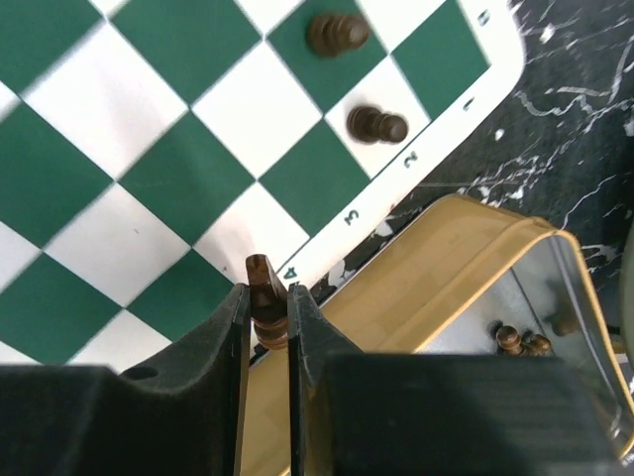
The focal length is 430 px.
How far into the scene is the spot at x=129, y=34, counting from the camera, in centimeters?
13.6cm.
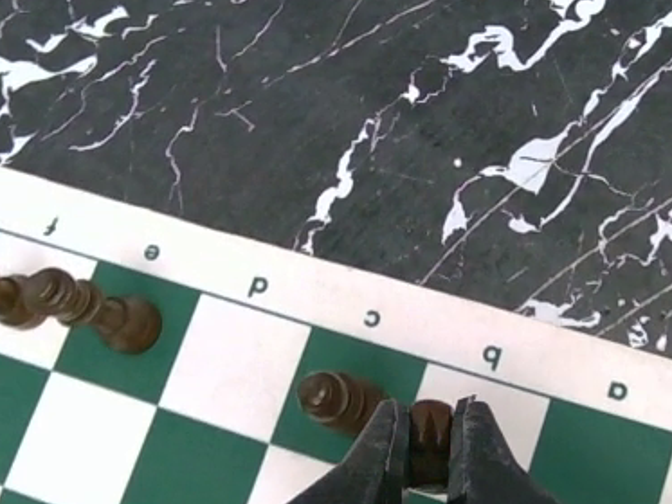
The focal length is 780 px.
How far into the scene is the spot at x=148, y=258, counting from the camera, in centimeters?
25.8cm.
